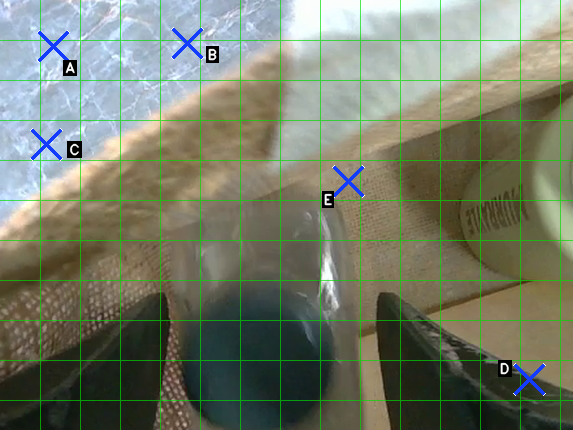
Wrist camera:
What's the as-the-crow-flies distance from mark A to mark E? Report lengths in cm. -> Best guess: 20.8cm.
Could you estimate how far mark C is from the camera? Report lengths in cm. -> That's 32.0cm.
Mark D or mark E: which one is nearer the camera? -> Mark D, it seems.
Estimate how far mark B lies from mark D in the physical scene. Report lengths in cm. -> They're about 28.2cm apart.
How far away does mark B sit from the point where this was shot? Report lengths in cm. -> Around 31.3cm.
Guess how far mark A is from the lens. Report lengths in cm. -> The camera is 32.5cm from mark A.
